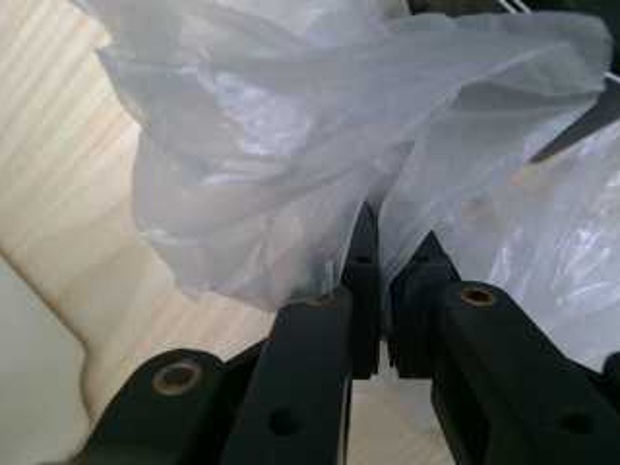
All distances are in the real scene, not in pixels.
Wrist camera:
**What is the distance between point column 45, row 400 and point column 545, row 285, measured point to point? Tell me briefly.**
About 12.9 centimeters apart.

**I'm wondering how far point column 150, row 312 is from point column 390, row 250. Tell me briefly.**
~7.8 centimeters

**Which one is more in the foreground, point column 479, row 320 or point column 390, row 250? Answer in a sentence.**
Point column 479, row 320 is nearer the lens.

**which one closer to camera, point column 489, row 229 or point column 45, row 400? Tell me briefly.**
Point column 489, row 229.

